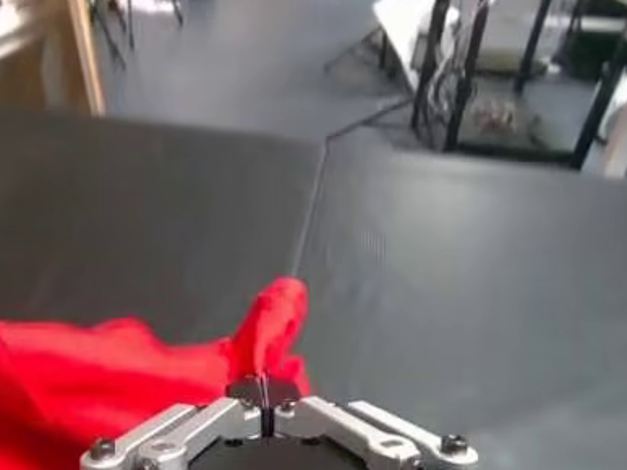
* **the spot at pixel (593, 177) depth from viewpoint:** 54.2cm
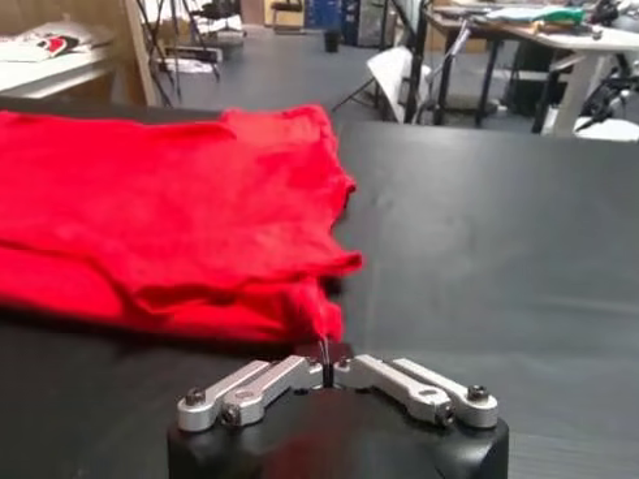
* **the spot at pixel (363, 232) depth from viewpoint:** 35.5cm
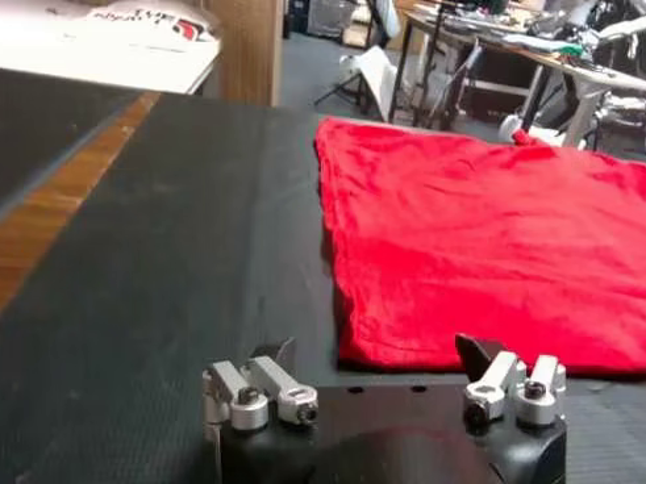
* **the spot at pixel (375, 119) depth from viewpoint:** 323.6cm
